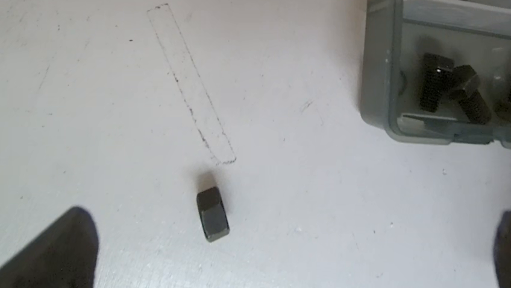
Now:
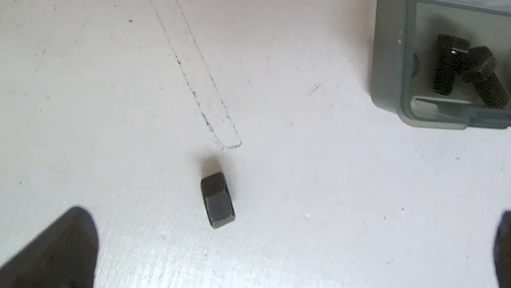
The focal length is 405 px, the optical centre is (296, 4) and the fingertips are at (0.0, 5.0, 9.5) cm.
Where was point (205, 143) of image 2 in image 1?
[201, 159]
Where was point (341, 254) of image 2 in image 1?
[332, 268]
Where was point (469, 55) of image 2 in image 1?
[454, 74]
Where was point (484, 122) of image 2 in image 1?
[468, 138]
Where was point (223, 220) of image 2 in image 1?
[217, 233]
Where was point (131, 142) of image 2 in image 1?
[129, 157]
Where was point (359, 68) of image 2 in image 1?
[349, 86]
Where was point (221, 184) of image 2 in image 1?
[216, 199]
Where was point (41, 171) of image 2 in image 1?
[43, 186]
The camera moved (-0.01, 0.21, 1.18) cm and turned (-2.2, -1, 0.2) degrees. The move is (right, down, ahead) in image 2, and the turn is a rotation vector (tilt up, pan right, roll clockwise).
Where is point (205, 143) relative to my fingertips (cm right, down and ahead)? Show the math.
In image 1: (201, 159)
Lens distortion: small
With the camera's turn undone = (201, 159) rotated by (2.2, 1, -0.2) degrees = (210, 141)
Parallax in x = 210 - 205 = 5 px, too small to triangulate
Depth by eye: about 21.0 cm
Right of the camera: about -4.7 cm
Down from the camera: about 6.7 cm
From the fingertips = (right, down, depth) - fingertips = (-4.7, 6.7, 21.0) - (0.0, 5.0, 9.5) = (-4.7, 1.7, 11.5) cm
Between the fingers? no
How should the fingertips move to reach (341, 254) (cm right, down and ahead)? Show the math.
In image 1: (332, 268)
Lens distortion: small
With the camera's turn undone = (332, 268) rotated by (2.2, 1, -0.2) degrees = (339, 247)
Parallax in y = 247 - 254 = -7 px, too small to triangulate
Depth by eye: about 22.0 cm
Right of the camera: about 2.5 cm
Down from the camera: about 12.7 cm
From the fingertips = (right, down, depth) - fingertips = (2.5, 12.7, 22.0) - (0.0, 5.0, 9.5) = (2.5, 7.7, 12.5) cm
Between the fingers? no
